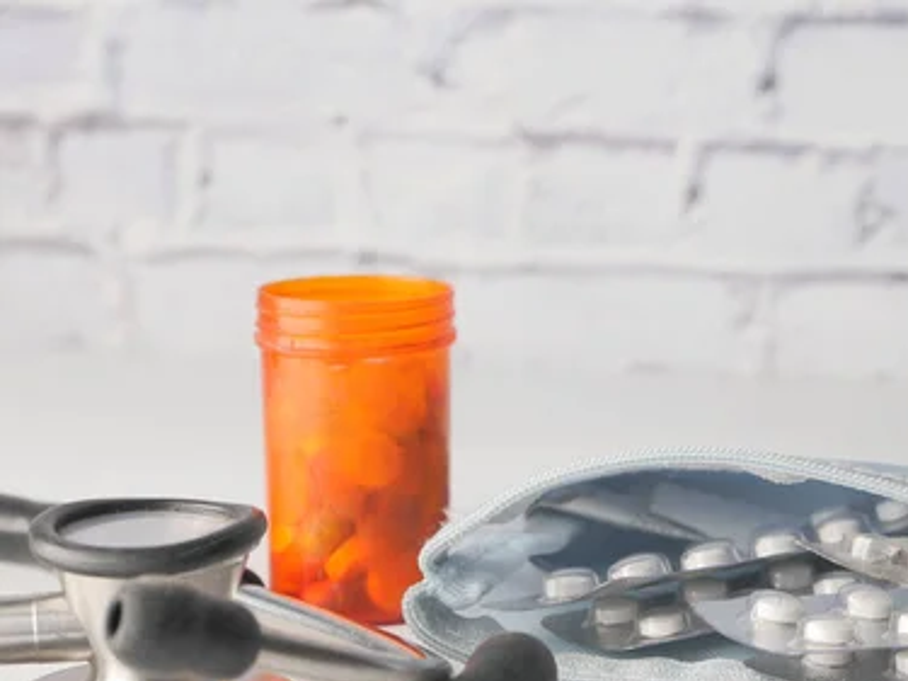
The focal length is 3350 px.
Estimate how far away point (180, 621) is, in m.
0.590
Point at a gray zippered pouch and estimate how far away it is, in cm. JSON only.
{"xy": [797, 485], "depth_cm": 72.2}
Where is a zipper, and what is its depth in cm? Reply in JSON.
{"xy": [904, 493], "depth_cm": 67.1}
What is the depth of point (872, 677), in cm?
68.0
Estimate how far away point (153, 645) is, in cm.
59.0
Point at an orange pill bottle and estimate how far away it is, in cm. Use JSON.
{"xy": [354, 435], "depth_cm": 72.8}
